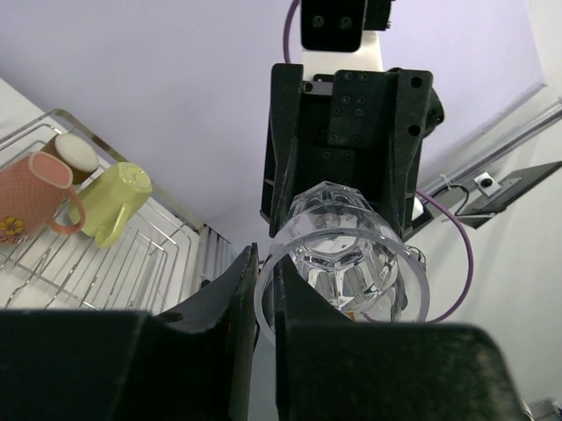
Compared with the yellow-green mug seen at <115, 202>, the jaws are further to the right in the image.
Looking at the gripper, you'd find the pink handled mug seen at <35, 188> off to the left in this shot.
